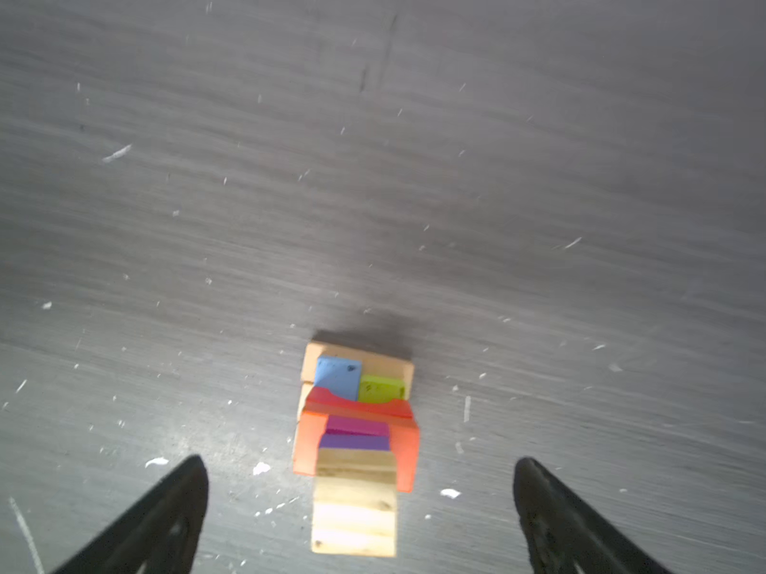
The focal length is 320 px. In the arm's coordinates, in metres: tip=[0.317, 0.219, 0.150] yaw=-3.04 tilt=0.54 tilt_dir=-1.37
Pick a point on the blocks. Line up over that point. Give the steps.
Blocks: at (358, 463)
Spot straight below the gripper: (370, 386)
Offset right in the image ≈ -0.002 m
Offset up in the image ≈ -0.008 m
Image right, in the arm's axes = (cos(yaw), sin(yaw)) = (cos(-3.04), sin(-3.04)) = (-0.995, -0.101)
Image up, in the arm's axes = (-sin(yaw), cos(yaw)) = (0.101, -0.995)
Move = offset right * image right + offset up * image up = -0.002 * (-0.995, -0.101) + (-0.008) * (0.101, -0.995) = (0.001, 0.008) m
Target = tip + move = (0.317, 0.219) + (0.001, 0.008) = (0.318, 0.227) m
Length of the move = sqrt(0.001^2 + 0.008^2) = 0.008 m
Lined up already (within 0.02 m)? 0.008 < 0.02, so yes
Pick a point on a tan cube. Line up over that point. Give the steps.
Tan cube: at (353, 517)
Spot straight below the gripper: (370, 386)
Offset right in the image ≈ -0.003 m
Offset up in the image ≈ -0.024 m
Image right, in the arm's axes = (cos(yaw), sin(yaw)) = (cos(-3.04), sin(-3.04)) = (-0.995, -0.101)
Image up, in the arm's axes = (-sin(yaw), cos(yaw)) = (0.101, -0.995)
Move = offset right * image right + offset up * image up = -0.003 * (-0.995, -0.101) + (-0.024) * (0.101, -0.995) = (0.001, 0.024) m
Target = tip + move = (0.317, 0.219) + (0.001, 0.024) = (0.318, 0.243) m
Length of the move = sqrt(0.001^2 + 0.024^2) = 0.024 m
Lined up already (within 0.02 m)? 0.024 >= 0.02, so no
